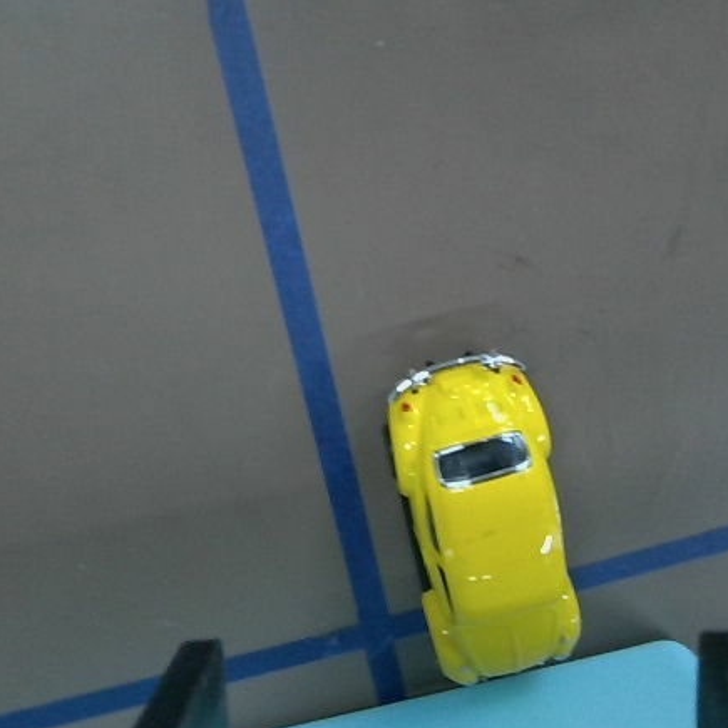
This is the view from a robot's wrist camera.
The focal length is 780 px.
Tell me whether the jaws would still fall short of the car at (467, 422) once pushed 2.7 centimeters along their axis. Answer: Yep.
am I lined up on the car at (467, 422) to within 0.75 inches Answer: Nope.
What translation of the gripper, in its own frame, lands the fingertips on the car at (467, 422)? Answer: 0.7 centimeters to the right / 3.7 centimeters up / 6.2 centimeters forward.
